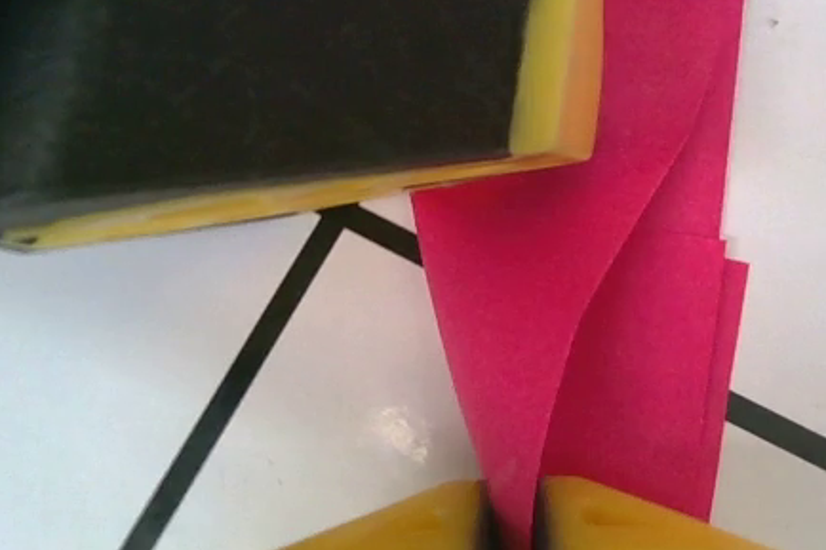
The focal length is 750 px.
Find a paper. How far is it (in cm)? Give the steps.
Pixel: (585, 290)
Endpoints: (418, 225), (719, 237)
Apparent span = √((719 - 418)² + (237 - 225)²) = 301 px
Physical span ≈ 4.3 cm
Depth = focal length · physical span / apparent span = 750 · 4.3 / 301 = 10.7 cm
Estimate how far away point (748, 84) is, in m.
0.114
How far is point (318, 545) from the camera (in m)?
0.074
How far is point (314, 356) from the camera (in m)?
0.104
